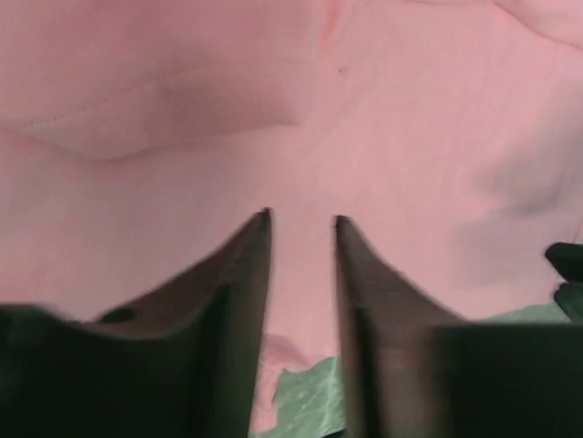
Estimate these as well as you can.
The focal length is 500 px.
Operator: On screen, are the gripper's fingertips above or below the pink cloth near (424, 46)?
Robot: below
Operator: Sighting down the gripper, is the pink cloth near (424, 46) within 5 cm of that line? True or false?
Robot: false
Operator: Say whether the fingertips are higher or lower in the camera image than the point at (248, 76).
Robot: lower
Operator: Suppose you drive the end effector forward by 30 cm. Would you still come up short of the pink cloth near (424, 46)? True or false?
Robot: false
